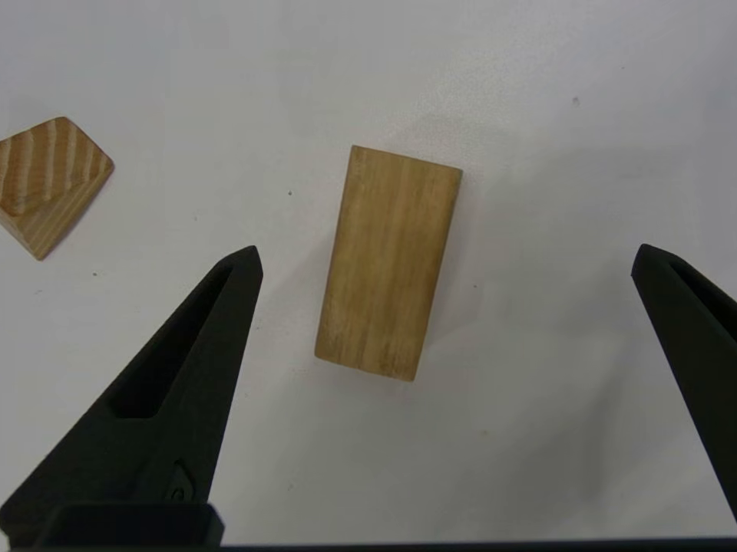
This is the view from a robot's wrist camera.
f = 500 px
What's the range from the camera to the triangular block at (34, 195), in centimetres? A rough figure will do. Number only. 16
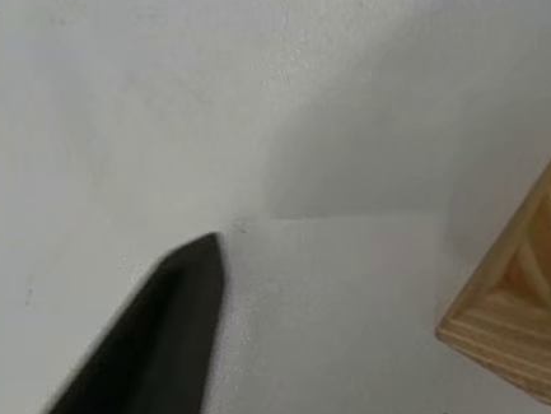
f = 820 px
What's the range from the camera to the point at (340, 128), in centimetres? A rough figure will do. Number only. 13
